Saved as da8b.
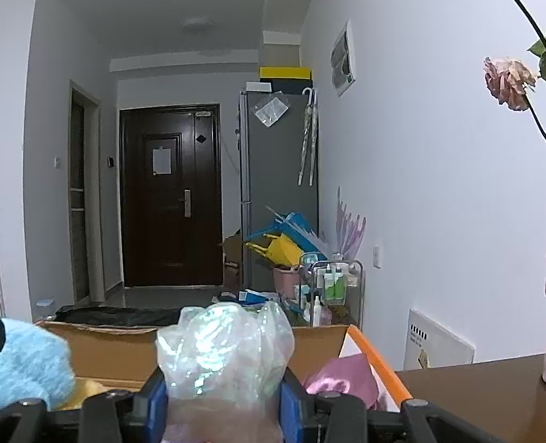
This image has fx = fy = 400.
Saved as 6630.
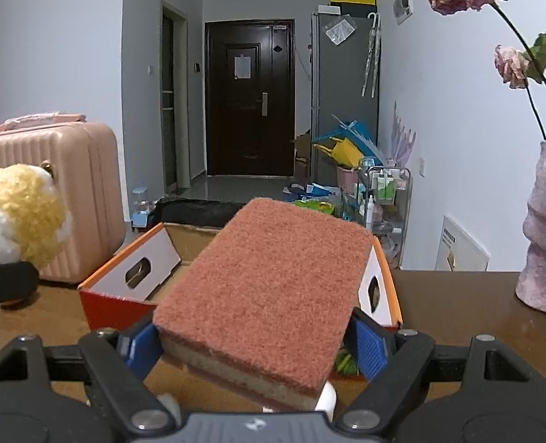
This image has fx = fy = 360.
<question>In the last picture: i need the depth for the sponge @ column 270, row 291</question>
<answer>Roughly 0.4 feet</answer>
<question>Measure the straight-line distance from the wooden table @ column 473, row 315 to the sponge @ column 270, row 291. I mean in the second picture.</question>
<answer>Roughly 1.3 feet</answer>
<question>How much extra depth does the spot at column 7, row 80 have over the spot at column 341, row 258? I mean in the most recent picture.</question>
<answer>Roughly 7.3 feet</answer>
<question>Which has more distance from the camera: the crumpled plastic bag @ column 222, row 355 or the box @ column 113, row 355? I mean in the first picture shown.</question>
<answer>The box</answer>
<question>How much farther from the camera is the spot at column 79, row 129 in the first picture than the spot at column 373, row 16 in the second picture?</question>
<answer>3.3 feet</answer>
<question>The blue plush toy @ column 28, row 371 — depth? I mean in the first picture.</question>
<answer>Roughly 0.7 feet</answer>
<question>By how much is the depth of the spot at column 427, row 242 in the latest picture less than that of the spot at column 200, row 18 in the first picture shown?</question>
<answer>5.8 feet</answer>
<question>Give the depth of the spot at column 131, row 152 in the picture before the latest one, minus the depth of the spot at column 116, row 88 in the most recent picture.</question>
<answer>6.6 feet</answer>
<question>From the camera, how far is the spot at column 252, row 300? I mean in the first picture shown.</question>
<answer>Roughly 8.7 feet</answer>
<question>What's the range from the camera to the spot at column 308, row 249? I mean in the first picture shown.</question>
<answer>Roughly 7.6 feet</answer>
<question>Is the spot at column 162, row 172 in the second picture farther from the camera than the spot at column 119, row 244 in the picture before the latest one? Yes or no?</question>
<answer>No</answer>
